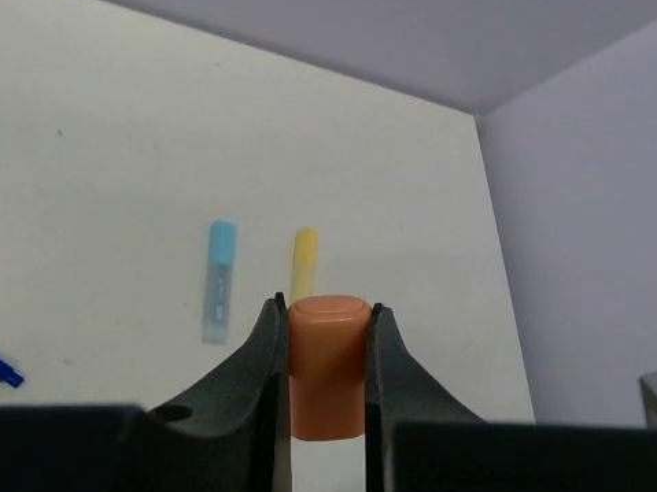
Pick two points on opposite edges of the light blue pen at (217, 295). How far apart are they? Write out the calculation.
True span ≈ 11.8 cm
Edges: (214, 343), (224, 220)
Span in pixels = √((224 − 214)² + (343 − 220)²) = 123 px
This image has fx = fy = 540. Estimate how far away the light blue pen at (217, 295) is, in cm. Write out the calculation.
Distance from the camera = focal length × true span / span in pixels = 540 × 11.8 / 123 = 51.8 cm
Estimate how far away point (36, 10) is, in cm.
46.9
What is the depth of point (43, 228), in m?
0.43
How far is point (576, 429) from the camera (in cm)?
3.4
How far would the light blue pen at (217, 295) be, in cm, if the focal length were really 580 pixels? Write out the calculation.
Distance from the camera = focal length × true span / span in pixels = 580 × 11.8 / 123 = 55.6 cm
